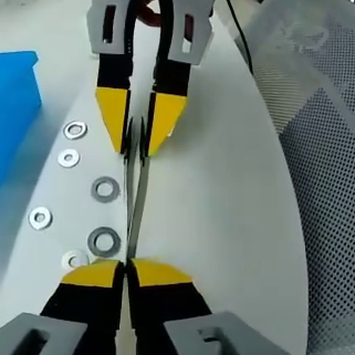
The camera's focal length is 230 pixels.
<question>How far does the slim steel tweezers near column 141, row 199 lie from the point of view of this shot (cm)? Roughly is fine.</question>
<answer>It's 15 cm away.</answer>
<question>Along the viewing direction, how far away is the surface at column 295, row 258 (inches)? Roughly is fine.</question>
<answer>I'd estimate 6 in.</answer>
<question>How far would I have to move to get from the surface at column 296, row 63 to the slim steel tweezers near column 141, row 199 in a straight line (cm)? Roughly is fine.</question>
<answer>~27 cm</answer>
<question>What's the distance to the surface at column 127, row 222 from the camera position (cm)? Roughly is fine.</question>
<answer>I'd estimate 14 cm.</answer>
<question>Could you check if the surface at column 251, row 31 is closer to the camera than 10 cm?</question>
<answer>Nope.</answer>
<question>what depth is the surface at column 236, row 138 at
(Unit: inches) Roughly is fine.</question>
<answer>It's 8 in away.</answer>
